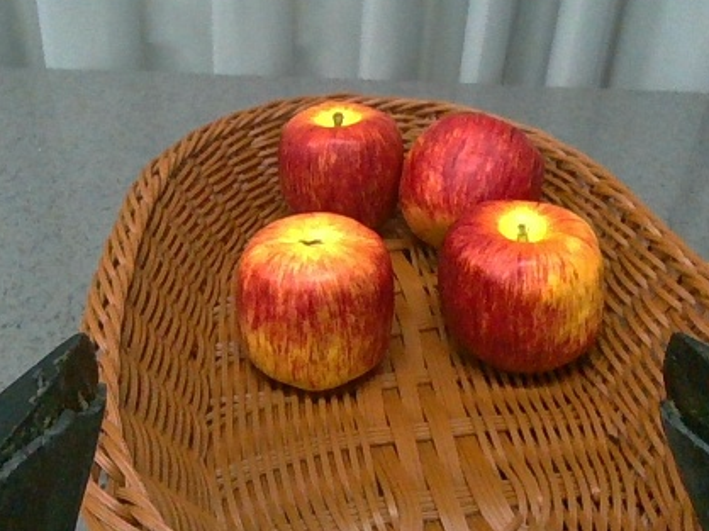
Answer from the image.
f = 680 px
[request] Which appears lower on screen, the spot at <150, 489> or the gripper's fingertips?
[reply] The spot at <150, 489>.
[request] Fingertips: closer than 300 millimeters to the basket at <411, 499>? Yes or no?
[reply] yes
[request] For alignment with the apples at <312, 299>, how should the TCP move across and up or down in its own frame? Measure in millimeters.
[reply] 7 millimeters to the left; 86 millimeters down.
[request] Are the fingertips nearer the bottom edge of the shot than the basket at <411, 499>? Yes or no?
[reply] No.
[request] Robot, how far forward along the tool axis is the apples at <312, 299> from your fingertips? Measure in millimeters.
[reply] About 121 millimeters.
